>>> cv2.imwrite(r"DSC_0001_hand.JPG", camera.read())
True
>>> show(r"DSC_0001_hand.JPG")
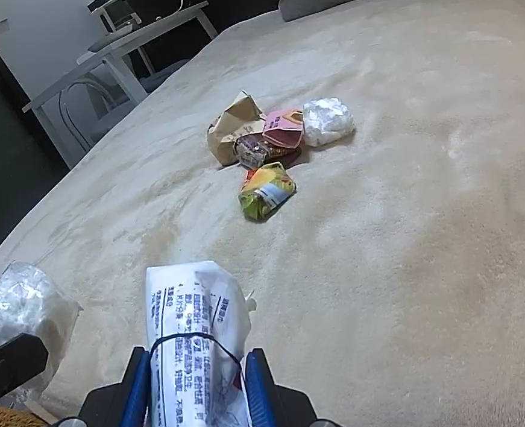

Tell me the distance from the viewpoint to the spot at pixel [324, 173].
About 0.34 metres.
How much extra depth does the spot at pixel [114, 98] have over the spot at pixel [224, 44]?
About 0.40 metres.
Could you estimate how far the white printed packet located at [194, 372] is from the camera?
About 0.09 metres.
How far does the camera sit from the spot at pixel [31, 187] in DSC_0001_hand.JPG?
About 1.45 metres.
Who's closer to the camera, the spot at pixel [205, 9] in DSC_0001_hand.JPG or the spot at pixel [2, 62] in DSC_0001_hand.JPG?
The spot at pixel [2, 62] in DSC_0001_hand.JPG.
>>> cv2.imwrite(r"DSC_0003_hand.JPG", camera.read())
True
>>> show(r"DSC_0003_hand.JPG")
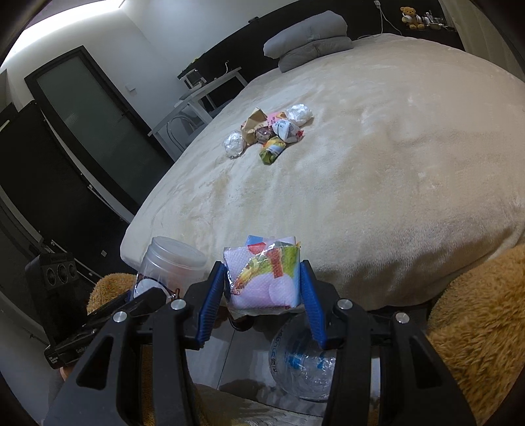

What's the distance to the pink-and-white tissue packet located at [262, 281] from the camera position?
About 0.11 metres.
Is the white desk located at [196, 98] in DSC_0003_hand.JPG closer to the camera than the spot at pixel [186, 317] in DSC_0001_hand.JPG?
No.
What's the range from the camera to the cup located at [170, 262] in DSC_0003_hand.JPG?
About 0.15 metres.
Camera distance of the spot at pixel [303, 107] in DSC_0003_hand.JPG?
About 0.36 metres.
